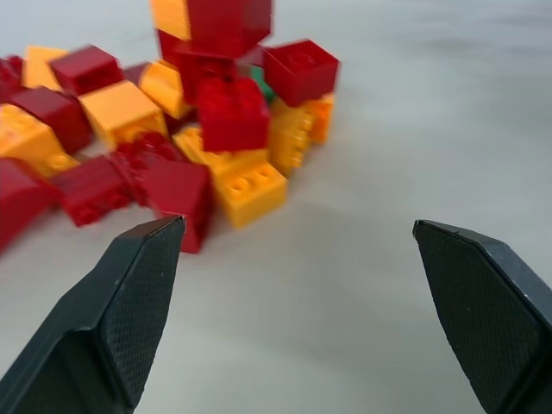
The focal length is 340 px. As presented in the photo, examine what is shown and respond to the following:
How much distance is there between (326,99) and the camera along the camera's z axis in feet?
0.660

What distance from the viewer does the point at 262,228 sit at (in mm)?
182

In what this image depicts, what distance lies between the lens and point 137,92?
19.5cm

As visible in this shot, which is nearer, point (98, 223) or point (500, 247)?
point (500, 247)

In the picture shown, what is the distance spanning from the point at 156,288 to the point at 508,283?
0.240ft

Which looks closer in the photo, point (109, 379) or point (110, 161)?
point (109, 379)

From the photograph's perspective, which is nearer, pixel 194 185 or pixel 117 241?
pixel 117 241

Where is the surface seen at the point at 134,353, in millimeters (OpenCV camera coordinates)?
(-28, 29, 66)

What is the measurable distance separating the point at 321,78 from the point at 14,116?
0.170 metres

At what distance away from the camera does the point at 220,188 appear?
0.170 metres

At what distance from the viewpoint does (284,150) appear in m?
0.187

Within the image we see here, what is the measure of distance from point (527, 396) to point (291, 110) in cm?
16.2

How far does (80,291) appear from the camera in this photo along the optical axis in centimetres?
6.1

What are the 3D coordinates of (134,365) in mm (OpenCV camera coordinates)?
(-28, 31, 66)

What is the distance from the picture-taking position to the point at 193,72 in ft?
0.528

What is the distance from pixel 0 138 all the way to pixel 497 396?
228mm

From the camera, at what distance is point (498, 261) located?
6.9 cm

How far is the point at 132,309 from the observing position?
2.59 inches

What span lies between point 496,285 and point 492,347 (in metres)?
0.012

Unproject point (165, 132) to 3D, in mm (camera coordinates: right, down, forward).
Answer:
(-65, -44, 198)
